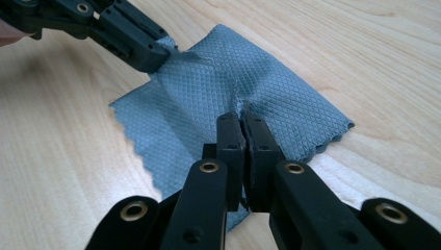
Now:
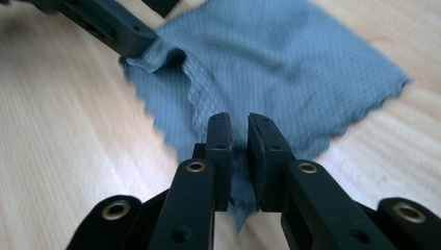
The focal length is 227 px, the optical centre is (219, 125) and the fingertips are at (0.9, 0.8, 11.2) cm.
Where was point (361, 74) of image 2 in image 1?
[315, 116]
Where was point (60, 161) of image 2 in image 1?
[43, 205]
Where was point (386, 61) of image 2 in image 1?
[333, 107]
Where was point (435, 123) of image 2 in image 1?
[370, 165]
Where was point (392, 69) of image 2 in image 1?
[338, 113]
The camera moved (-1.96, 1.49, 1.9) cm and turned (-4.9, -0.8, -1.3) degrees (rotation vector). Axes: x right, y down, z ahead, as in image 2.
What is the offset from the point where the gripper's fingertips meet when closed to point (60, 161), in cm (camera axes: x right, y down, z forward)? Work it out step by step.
Same point in image 1: (43, 205)
Lens distortion: small
Without the rotation = (43, 205) rotated by (4.9, 0.8, 1.3) degrees = (51, 179)
Disparity in y = 179 - 161 = 18 px
Pixels from centre = 179 - 125 = 54 px
Depth = (focal length × move down - pixels from centre × move ahead) / disparity = (227 × 1.49 - 54 × 1.9) / 18 = (338.23 - 102.6) / 18 = 235.63 / 18 = 13.1 cm
Right of the camera = (x - centre x) × depth / focal length = (60 - 219) × 13.1 / 227 = -9.2 cm
Down from the camera = (y - centre y) × depth / focal length = (161 - 125) × 13.1 / 227 = 2.1 cm
Offset = (right, down, depth) - fingertips = (-9.2, 2.1, 13.1) - (0.9, 0.8, 11.2) = (-10.1, 1.3, 1.9) cm
Would closing now pinch that exact spot? no
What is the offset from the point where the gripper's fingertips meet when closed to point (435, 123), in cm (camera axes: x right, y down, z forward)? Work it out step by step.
Same point in image 1: (370, 165)
Lens distortion: small
Without the rotation = (370, 165) rotated by (4.9, 0.8, 1.3) degrees = (372, 149)
Disparity in x = 372 - 435 = -63 px
Pixels from centre = 372 - 219 = 153 px
Depth = (focal length × move right - pixels from centre × move ahead) / disparity = (227 × (-1.96) - 153 × 1.9) / (-63) = (-444.92 - 290.7) / (-63) = -735.62 / (-63) = 11.7 cm
Right of the camera ≈ 11.3 cm
Down from the camera ≈ -0.1 cm
Offset = (right, down, depth) - fingertips = (11.3, -0.1, 11.7) - (0.9, 0.8, 11.2) = (10.4, -0.9, 0.5) cm
Would closing now pinch that exact spot? no
